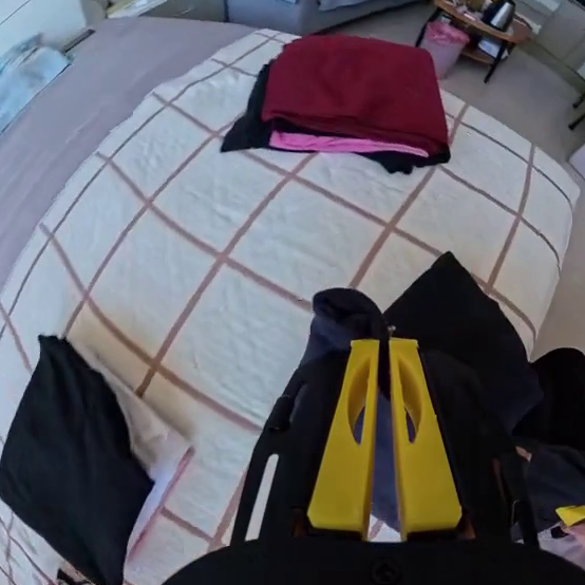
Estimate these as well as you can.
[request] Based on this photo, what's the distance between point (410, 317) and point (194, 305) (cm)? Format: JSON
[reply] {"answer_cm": 30.7}
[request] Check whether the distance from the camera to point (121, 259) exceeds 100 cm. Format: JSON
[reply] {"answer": false}
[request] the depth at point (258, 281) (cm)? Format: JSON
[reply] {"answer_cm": 43.4}
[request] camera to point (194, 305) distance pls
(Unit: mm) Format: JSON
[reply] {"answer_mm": 428}
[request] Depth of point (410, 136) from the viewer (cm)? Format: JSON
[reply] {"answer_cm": 45.6}
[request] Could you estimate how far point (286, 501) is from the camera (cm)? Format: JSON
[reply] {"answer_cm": 6.0}
